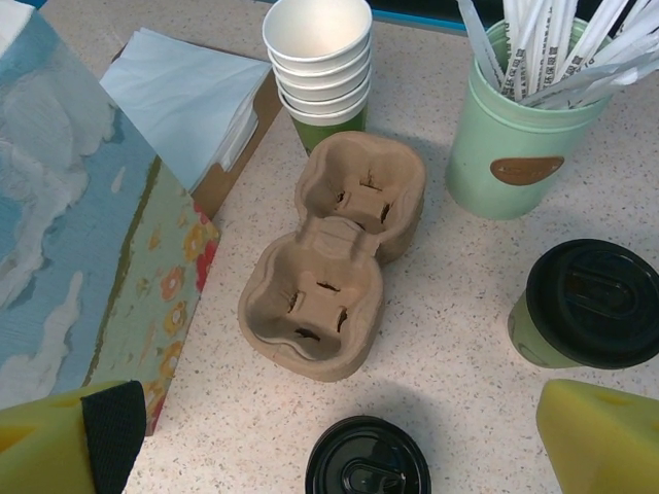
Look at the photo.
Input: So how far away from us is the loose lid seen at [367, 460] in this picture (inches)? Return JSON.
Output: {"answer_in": 12.0}
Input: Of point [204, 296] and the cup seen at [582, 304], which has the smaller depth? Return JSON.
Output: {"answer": "cup seen at [582, 304]"}
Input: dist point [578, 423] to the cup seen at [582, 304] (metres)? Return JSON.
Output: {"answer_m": 0.210}
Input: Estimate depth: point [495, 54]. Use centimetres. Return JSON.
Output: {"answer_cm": 33.8}
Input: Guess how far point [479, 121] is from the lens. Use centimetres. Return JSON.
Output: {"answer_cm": 32.8}
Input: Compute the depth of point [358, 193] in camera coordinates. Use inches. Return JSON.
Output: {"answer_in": 15.3}
